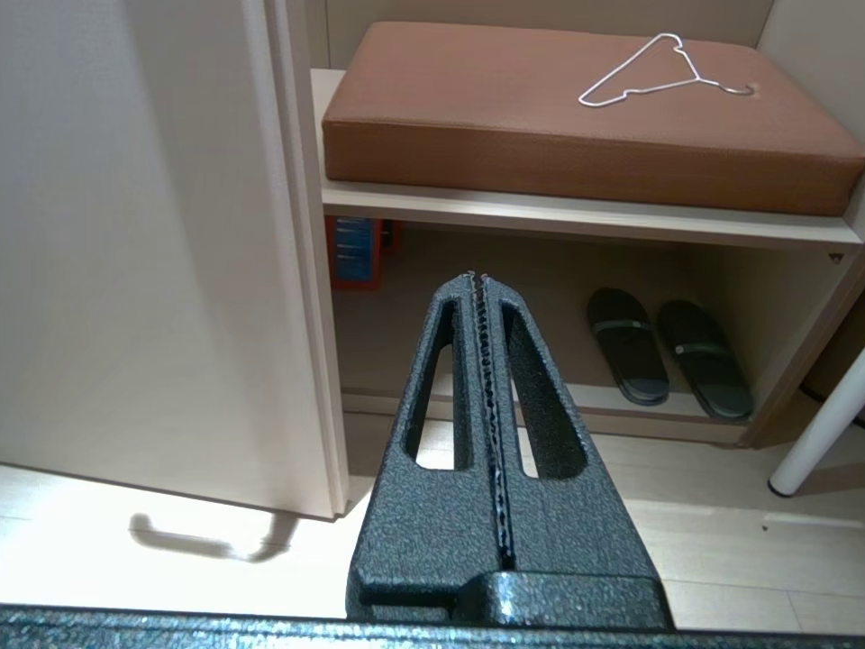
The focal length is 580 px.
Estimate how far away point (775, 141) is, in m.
0.705
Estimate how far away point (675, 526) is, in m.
0.890
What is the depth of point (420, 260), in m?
1.234
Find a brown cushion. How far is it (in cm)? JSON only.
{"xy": [454, 114], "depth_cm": 74.4}
